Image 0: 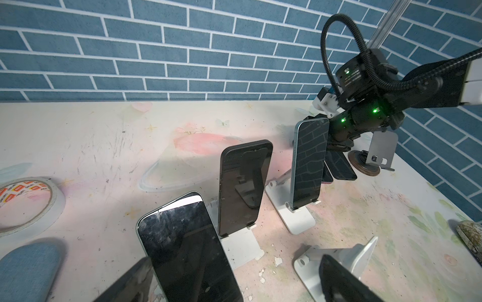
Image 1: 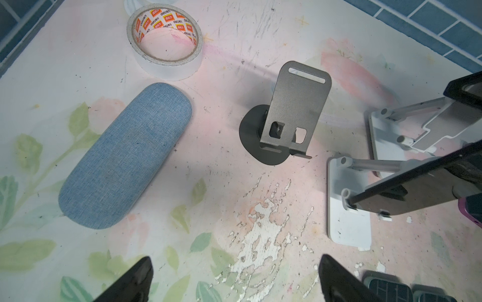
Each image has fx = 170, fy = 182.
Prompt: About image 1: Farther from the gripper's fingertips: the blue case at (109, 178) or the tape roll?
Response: the tape roll

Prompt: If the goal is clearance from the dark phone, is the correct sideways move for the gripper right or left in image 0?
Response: left

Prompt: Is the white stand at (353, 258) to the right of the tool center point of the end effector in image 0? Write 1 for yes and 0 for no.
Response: 1

